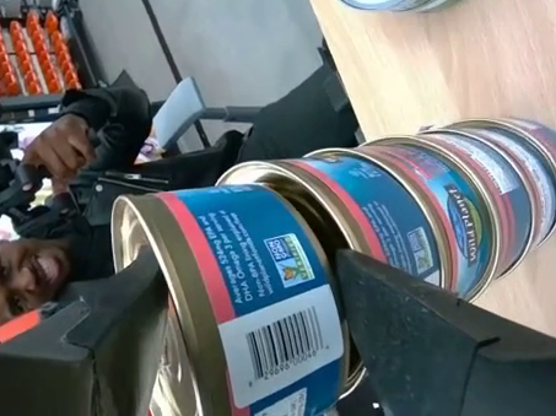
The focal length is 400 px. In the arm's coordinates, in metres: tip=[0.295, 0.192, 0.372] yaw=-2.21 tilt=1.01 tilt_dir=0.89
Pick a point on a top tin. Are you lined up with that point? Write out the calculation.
Top tin: at (230, 296)
Going straight down, the gripper lands at: (549, 176)
Gap right in the picture ≈ 0.013 m (measured in the arm's xy plane; from this camera angle, the point appears left of the landing spot)
Gap up in the picture ≈ 0.004 m
Picture right, in the arm's axes = (cos(yaw), sin(yaw)) = (cos(-2.21), sin(-2.21)) = (-0.597, -0.803)
Picture up, in the arm's axes = (-sin(yaw), cos(yaw)) = (0.803, -0.597)
Move = gap right × picture right + gap up × picture up = 0.013 × (-0.597, -0.803) + 0.004 × (0.803, -0.597) = (-0.005, -0.013) m
Target = tip + move = (0.295, 0.192) + (-0.005, -0.013) = (0.290, 0.179) m
Distance to move = √((-0.005)² + (-0.013)²) = 0.014 m
Lined up (within 0.02 m)? 0.014 < 0.02, so yes
